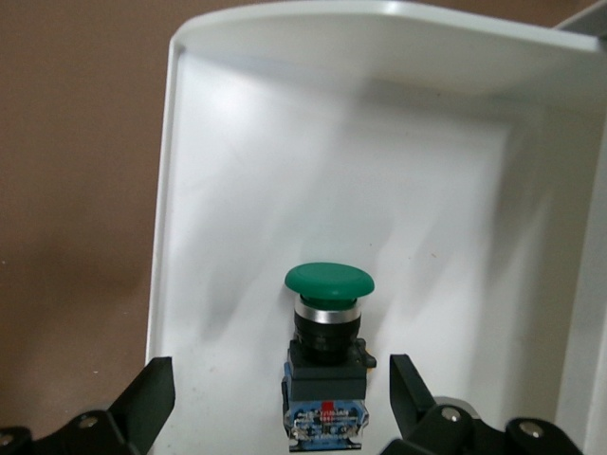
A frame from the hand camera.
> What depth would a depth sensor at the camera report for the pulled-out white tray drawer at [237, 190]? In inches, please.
Roughly 6.7 inches
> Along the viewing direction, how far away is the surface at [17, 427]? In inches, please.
Roughly 4.0 inches
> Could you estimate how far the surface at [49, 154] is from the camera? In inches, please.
Roughly 9.2 inches
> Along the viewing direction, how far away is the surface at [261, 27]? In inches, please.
Roughly 5.1 inches
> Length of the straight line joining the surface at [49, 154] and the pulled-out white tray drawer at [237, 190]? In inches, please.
Roughly 5.9 inches
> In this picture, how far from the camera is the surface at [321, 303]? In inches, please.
Roughly 5.8 inches
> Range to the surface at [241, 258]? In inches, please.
Roughly 6.8 inches
